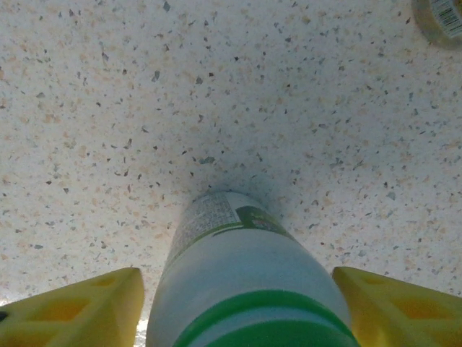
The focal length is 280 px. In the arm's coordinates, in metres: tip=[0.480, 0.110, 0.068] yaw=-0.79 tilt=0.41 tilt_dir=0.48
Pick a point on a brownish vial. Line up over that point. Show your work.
Brownish vial: pixel (440, 18)
Where the gripper would land: (222, 237)
Offset right in the picture ≈ 0.104 m
Offset up in the picture ≈ 0.105 m
Picture right, in the arm's axes = (cos(yaw), sin(yaw)) = (cos(-0.79), sin(-0.79)) = (0.704, -0.710)
Picture up, in the arm's axes = (-sin(yaw), cos(yaw)) = (0.710, 0.704)
Move = offset right × picture right + offset up × picture up = 0.104 × (0.704, -0.710) + 0.105 × (0.710, 0.704) = (0.148, 0.000) m
New position = tip + move = (0.480, 0.110) + (0.148, 0.000) = (0.628, 0.110) m
Distance to move = √(0.148² + 0.000²) = 0.148 m
Lined up to begin with (within 0.02 m)? 0.148 ≥ 0.02, so no
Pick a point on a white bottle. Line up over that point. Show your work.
White bottle: pixel (216, 217)
Where the gripper would land: (222, 237)
Offset right in the picture ≈ -0.006 m
Offset up in the picture ≈ 0.021 m
Picture right, in the arm's axes = (cos(yaw), sin(yaw)) = (cos(-0.79), sin(-0.79)) = (0.704, -0.710)
Picture up, in the arm's axes = (-sin(yaw), cos(yaw)) = (0.710, 0.704)
Move = offset right × picture right + offset up × picture up = -0.006 × (0.704, -0.710) + 0.021 × (0.710, 0.704) = (0.011, 0.019) m
New position = tip + move = (0.480, 0.110) + (0.011, 0.019) = (0.491, 0.129) m
Distance to move = √(0.011² + 0.019²) = 0.022 m
Lined up to begin with (within 0.02 m)? 0.022 ≥ 0.02, so no
